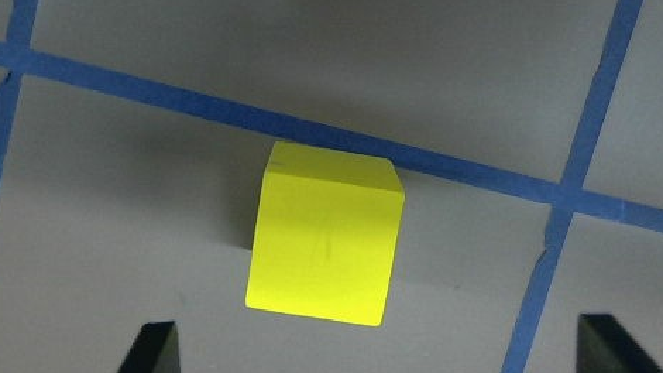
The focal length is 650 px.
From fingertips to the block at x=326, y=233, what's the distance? Distance is 2.0 inches.
